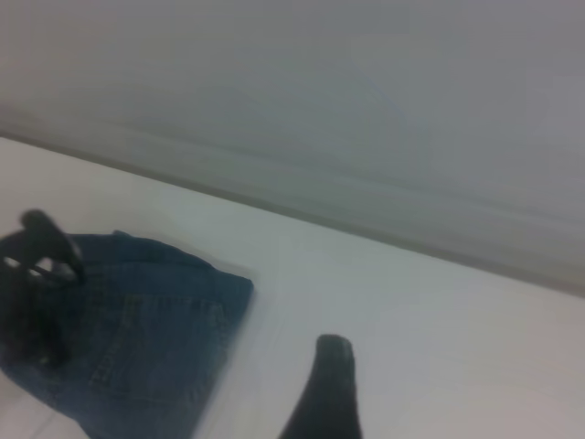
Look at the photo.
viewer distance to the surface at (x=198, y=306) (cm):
66.6
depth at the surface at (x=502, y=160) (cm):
63.8
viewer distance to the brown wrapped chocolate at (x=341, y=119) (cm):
Can't see any brown wrapped chocolate.
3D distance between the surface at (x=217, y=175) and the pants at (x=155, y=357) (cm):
32.3
